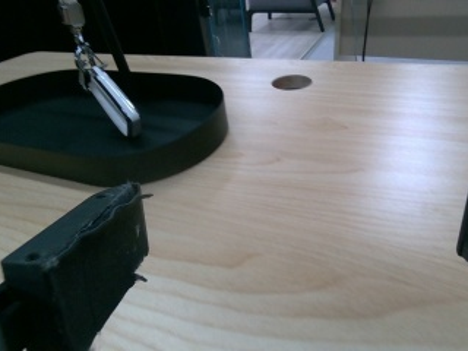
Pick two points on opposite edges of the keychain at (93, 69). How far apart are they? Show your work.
Real size ≈ 2.6 cm
Edge pixels: (78, 78), (104, 64)
Apparent size = √((104 - 78)² + (78 - 64)²) = 30 px
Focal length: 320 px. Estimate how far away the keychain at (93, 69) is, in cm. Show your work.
Distance = focal length · real size / apparent size = 320 · 2.6 / 30 = 27.7 cm
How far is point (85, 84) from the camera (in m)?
0.294
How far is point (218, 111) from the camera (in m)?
0.272
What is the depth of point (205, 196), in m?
0.229
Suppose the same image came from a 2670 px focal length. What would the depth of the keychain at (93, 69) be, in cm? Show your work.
Distance = focal length · real size / apparent size = 2670 · 2.6 / 30 = 231.4 cm
